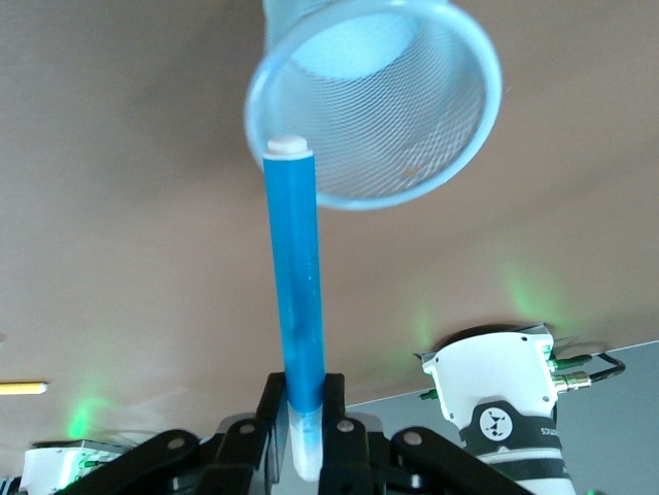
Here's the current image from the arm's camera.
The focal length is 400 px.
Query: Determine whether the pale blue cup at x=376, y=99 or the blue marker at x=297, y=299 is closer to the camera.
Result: The nearer one is the blue marker.
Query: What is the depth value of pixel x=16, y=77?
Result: The camera is 22.3 centimetres from pixel x=16, y=77.
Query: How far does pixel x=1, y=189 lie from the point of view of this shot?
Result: Close to 29.0 centimetres.
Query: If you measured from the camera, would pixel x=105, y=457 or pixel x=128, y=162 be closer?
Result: Pixel x=128, y=162, by the look of it.
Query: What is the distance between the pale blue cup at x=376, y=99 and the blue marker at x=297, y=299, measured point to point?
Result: Somewhere around 13.3 centimetres.
